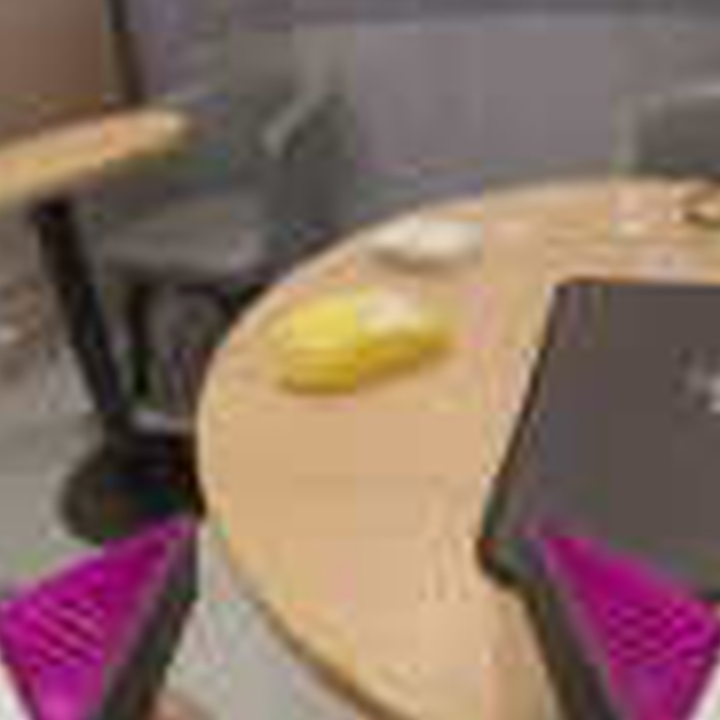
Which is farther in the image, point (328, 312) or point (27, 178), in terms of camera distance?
point (27, 178)

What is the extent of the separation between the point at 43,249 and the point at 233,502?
111.9cm

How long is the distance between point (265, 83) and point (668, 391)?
5.716 ft

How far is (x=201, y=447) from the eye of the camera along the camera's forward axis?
0.34 meters

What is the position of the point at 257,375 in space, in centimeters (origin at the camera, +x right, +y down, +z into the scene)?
(-5.8, 1.0, 39.3)

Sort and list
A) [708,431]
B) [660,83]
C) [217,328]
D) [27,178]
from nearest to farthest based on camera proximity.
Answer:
[708,431] < [27,178] < [660,83] < [217,328]

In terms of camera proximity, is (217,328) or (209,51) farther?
(217,328)

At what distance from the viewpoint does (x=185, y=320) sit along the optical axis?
92.49 inches

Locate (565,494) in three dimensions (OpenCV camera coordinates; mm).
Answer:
(83, 56, 270)

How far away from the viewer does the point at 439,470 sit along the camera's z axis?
0.995 ft

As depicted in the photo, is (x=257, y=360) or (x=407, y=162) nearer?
(x=257, y=360)

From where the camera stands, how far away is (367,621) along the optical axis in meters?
0.23

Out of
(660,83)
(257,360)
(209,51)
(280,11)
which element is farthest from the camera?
(209,51)

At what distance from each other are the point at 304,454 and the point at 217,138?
1749 mm

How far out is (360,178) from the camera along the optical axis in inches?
73.41

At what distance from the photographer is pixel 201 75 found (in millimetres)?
1967

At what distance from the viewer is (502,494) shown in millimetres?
276

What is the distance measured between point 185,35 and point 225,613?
165.3 cm

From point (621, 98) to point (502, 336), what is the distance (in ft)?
4.02

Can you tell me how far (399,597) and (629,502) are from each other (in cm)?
9.8

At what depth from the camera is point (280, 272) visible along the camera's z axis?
5.282ft

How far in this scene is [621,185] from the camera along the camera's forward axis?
23.37 inches

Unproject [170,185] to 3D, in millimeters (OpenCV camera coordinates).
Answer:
(-549, -493, 1900)
